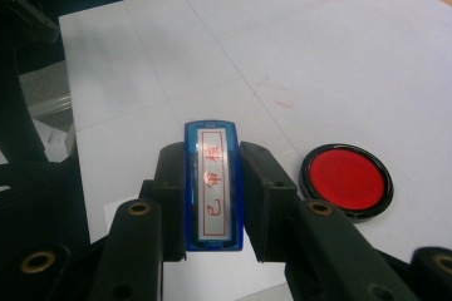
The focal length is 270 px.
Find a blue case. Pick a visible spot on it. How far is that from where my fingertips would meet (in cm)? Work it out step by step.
Where the fingertips would meet: pixel (209, 166), depth ≈ 11.2 cm
Blue case: pixel (212, 191), depth ≈ 8.9 cm
Forward = object depth − fingertip depth = 8.9 − 11.2 = -2.3 cm
Right of the fingertips ≈ -0.1 cm
Down from the fingertips ≈ 0.7 cm
Straight-line distance = √(forward² + right² + down²) = √((-2.3)² + (-0.1)² + 0.7²) = 2.4 cm
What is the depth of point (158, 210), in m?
0.071
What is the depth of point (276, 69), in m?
0.321
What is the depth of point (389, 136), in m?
0.255
